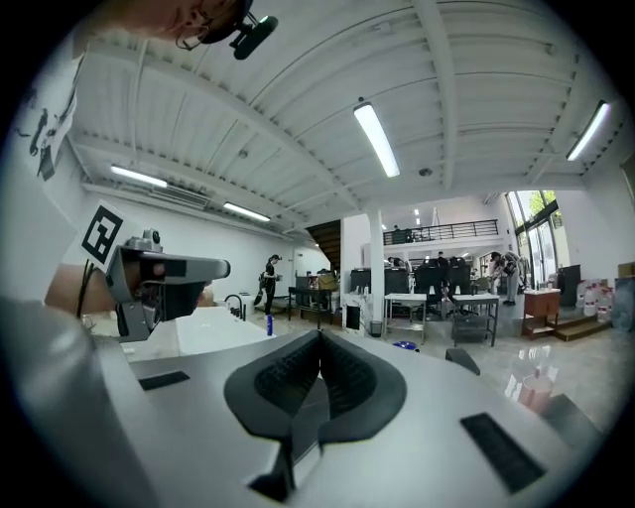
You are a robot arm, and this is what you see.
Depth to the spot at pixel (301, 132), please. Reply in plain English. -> Somewhere near 1.77 meters.
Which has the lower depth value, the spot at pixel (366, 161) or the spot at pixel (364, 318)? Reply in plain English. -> It's the spot at pixel (366, 161).
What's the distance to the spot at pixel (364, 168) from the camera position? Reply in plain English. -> 2.47 meters.
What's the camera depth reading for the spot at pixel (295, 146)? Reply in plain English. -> 1.93 meters from the camera.
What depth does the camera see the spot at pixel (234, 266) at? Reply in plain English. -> About 4.61 meters from the camera.
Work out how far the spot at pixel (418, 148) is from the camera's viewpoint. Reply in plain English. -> Maybe 1.82 meters.
